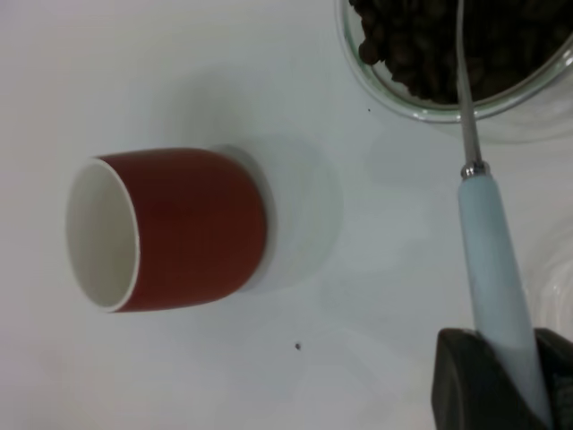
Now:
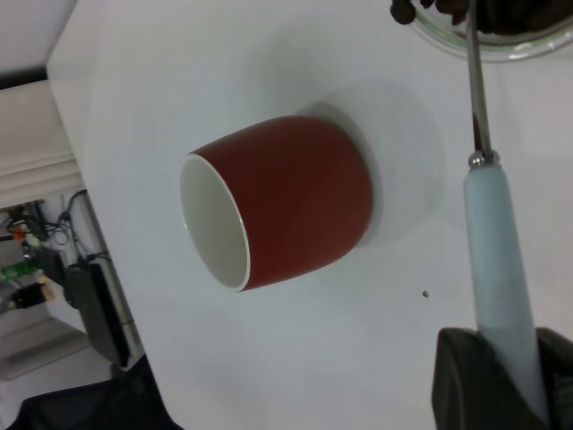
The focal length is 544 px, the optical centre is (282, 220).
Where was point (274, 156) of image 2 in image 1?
[182, 179]
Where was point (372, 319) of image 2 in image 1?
[237, 369]
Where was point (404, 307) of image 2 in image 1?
[273, 358]
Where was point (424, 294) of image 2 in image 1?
[297, 346]
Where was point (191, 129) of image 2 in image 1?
[83, 149]
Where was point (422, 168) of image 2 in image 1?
[318, 222]
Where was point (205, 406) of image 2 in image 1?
out of view
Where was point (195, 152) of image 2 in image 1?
[98, 158]
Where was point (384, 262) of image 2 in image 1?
[263, 311]
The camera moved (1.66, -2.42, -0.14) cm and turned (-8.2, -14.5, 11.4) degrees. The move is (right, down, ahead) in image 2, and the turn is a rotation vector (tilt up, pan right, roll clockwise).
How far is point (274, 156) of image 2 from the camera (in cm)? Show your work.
In image 1: (182, 179)
Lens distortion: small
With the camera's turn undone = (182, 179) rotated by (8.2, 14.5, -11.4) degrees = (306, 108)
Disparity in y = 108 - 156 = -48 px
Pixels from centre = 108 - 220 = -112 px
Depth = (focal length · move down - pixels from centre · move ahead) / disparity = (544 · (-2.42) - (-112) · (-0.14)) / (-48) = (-1316.48 - 15.68) / (-48) = -1332.16 / (-48) = 27.8 cm
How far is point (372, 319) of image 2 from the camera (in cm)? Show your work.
In image 1: (237, 369)
Lens distortion: small
With the camera's turn undone = (237, 369) rotated by (8.2, 14.5, -11.4) degrees = (397, 282)
Disparity in y = 282 - 319 = -37 px
Pixels from centre = 282 - 220 = 62 px
Depth = (focal length · move down - pixels from centre · move ahead) / disparity = (544 · (-2.42) - 62 · (-0.14)) / (-37) = (-1316.48 - (-8.68)) / (-37) = -1307.8 / (-37) = 35.3 cm
